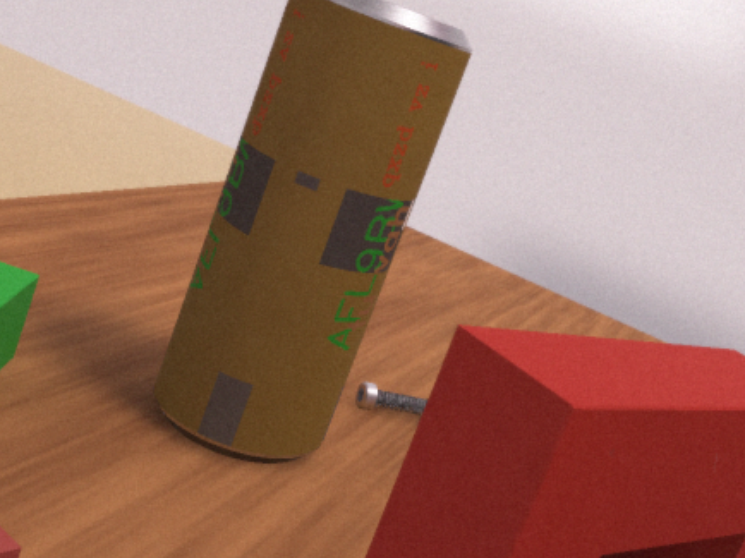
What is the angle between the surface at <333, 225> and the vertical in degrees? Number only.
0
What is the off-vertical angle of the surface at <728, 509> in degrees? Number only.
0
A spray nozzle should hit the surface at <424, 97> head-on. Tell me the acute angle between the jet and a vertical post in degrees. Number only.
90
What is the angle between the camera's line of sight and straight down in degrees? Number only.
75
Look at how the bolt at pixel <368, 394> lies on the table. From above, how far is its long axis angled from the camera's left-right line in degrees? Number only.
19
